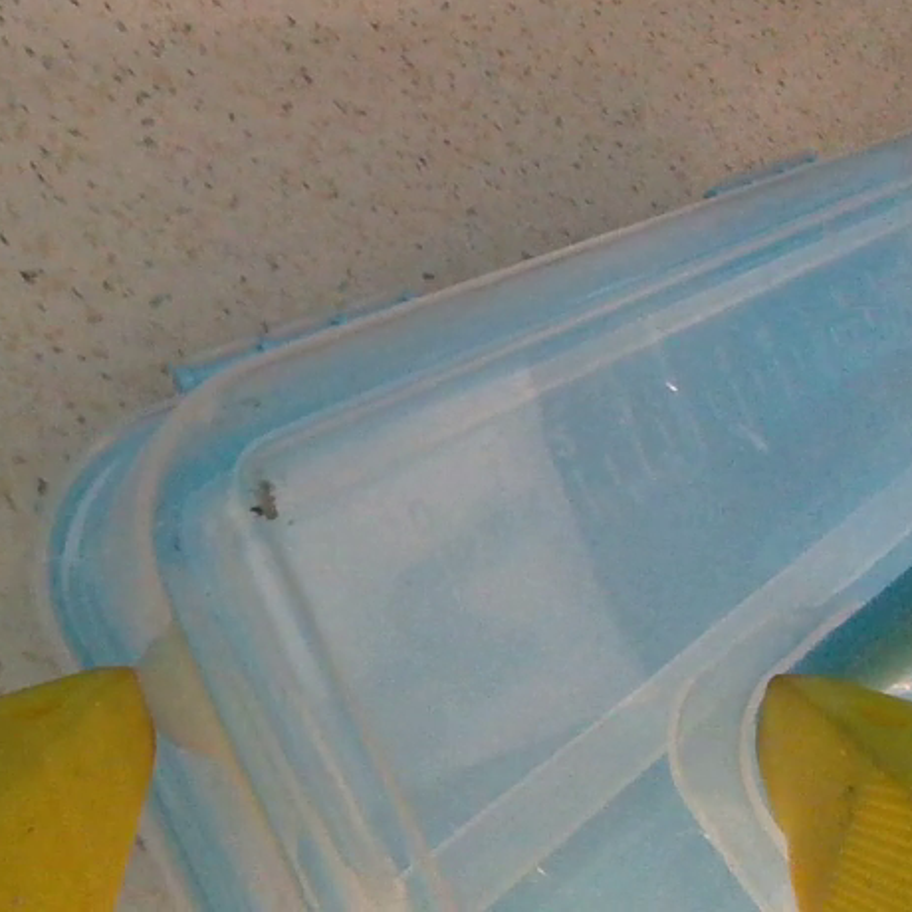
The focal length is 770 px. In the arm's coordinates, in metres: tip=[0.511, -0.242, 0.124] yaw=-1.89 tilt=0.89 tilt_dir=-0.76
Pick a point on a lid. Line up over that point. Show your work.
Lid: at (466, 560)
Spot straight below the gripper: (249, 699)
Error right in the picture ≈ 0.058 m
Error up in the picture ≈ 0.037 m
Picture right, in the arm's axes = (cos(yaw), sin(yaw)) = (cos(-1.89), sin(-1.89)) = (-0.314, -0.949)
Picture up, in the arm's axes = (-sin(yaw), cos(yaw)) = (0.949, -0.314)
Move = error right × picture right + error up × picture up = 0.058 × (-0.314, -0.949) + 0.037 × (0.949, -0.314) = (0.017, -0.067) m
Target = tip + move = (0.511, -0.242) + (0.017, -0.067) = (0.528, -0.309) m
Length of the move = √(0.017² + (-0.067)²) = 0.069 m
Lined up before moving (within 0.02 m)? 0.069 ≥ 0.02, so no
